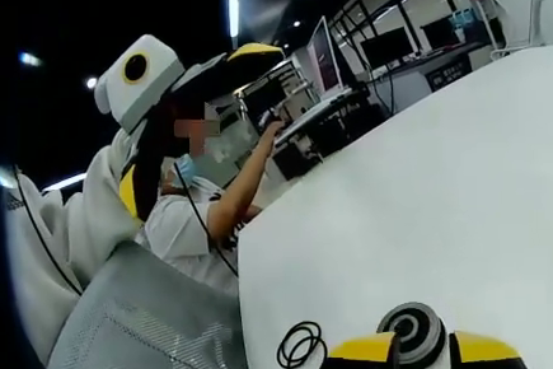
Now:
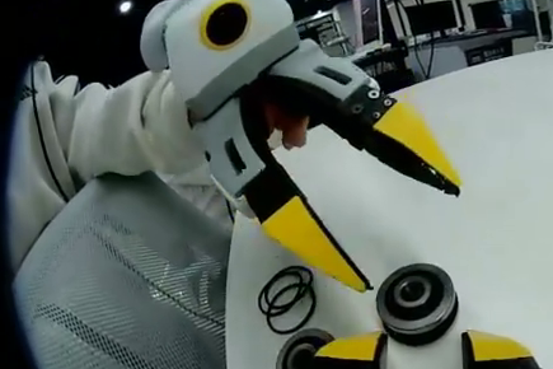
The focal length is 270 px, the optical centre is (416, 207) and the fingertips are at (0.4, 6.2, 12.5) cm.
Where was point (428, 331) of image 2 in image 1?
[419, 360]
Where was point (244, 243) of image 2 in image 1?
[252, 303]
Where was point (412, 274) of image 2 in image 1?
[402, 313]
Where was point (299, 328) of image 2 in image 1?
out of view
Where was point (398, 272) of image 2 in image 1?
[391, 313]
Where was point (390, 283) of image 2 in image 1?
[385, 323]
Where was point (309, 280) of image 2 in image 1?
[318, 333]
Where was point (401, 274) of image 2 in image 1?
[393, 314]
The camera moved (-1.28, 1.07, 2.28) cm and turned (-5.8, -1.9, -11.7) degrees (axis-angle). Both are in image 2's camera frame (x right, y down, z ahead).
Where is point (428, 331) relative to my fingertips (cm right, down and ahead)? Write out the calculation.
Match in image 1: (419, 360)
Lens distortion: too large to triangulate
Depth ~ 11.8 cm
Right of the camera ~ 0.6 cm
Down from the camera ~ 5.9 cm
Offset = (right, down, depth) - fingertips = (0.6, 5.9, 11.8) - (0.4, 6.2, 12.5) = (0.2, -0.3, -0.7) cm
Between the fingers? yes
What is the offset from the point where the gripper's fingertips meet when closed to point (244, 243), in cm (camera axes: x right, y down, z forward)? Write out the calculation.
Match in image 1: (252, 303)
Lens distortion: too large to triangulate
Depth ~ 24.9 cm
Right of the camera ~ -18.7 cm
Down from the camera ~ 4.0 cm
Offset = (right, down, depth) - fingertips = (-18.7, 4.0, 24.9) - (0.4, 6.2, 12.5) = (-19.1, -2.2, 12.4) cm
Between the fingers? no
